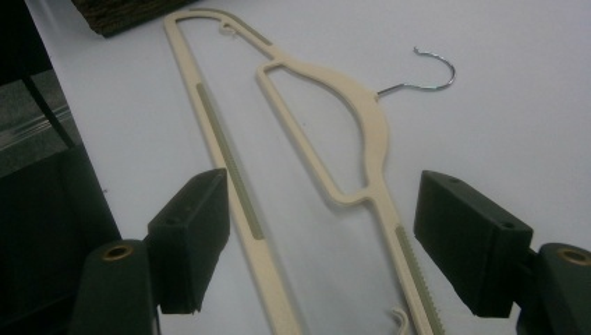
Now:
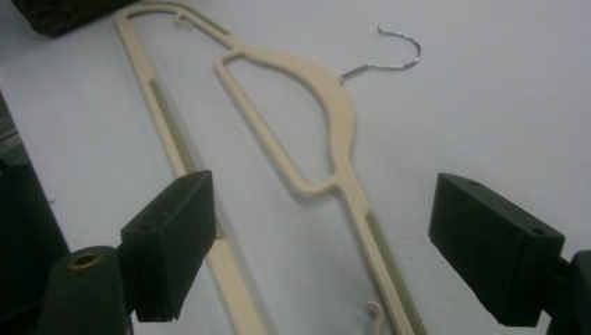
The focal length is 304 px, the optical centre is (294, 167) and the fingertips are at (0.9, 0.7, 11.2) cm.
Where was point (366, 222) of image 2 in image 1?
[396, 235]
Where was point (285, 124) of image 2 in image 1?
[321, 136]
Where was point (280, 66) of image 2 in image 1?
[318, 78]
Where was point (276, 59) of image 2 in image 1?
[315, 72]
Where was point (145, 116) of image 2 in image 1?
[191, 117]
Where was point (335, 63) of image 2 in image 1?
[371, 79]
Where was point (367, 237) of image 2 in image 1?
[396, 249]
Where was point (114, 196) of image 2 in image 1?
[162, 190]
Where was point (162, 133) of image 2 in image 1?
[206, 135]
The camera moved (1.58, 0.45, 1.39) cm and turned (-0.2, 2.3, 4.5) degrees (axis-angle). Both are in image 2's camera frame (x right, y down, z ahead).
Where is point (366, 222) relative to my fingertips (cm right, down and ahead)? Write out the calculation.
Same point in image 1: (396, 235)
Lens distortion: small
Corrected for the turn = (396, 235) rotated by (0.2, -2.3, -4.5) degrees = (387, 225)
Parallax in x = 387 - 366 = 21 px
Pixels from centre = 387 - 294 = 93 px
Depth = (focal length * move right - pixels from centre * move ahead) / parallax = (304 * 1.58 - 93 * 1.39) / 21 = (480.32 - 129.27) / 21 = 351.05 / 21 = 16.7 cm
Right of the camera = (x - centre x) * depth / focal length = (366 - 294) * 16.7 / 304 = 4.0 cm
Down from the camera = (y - centre y) * depth / focal length = (222 - 167) * 16.7 / 304 = 3.0 cm
Offset = (right, down, depth) - fingertips = (4.0, 3.0, 16.7) - (0.9, 0.7, 11.2) = (3.1, 2.3, 5.5) cm
Between the fingers? no
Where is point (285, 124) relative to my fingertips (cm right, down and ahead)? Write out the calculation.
Same point in image 1: (321, 136)
Lens distortion: small
Corrected for the turn = (321, 136) rotated by (0.2, -2.3, -4.5) degrees = (306, 133)
Parallax in x = 306 - 285 = 21 px
Pixels from centre = 306 - 294 = 12 px
Depth = (focal length * move right - pixels from centre * move ahead) / parallax = (304 * 1.58 - 12 * 1.39) / 21 = (480.32 - 16.68) / 21 = 463.64 / 21 = 22.1 cm
Right of the camera = (x - centre x) * depth / focal length = (285 - 294) * 22.1 / 304 = -0.7 cm
Down from the camera = (y - centre y) * depth / focal length = (124 - 167) * 22.1 / 304 = -3.1 cm
Offset = (right, down, depth) - fingertips = (-0.7, -3.1, 22.1) - (0.9, 0.7, 11.2) = (-1.6, -3.8, 10.9) cm
Between the fingers? no
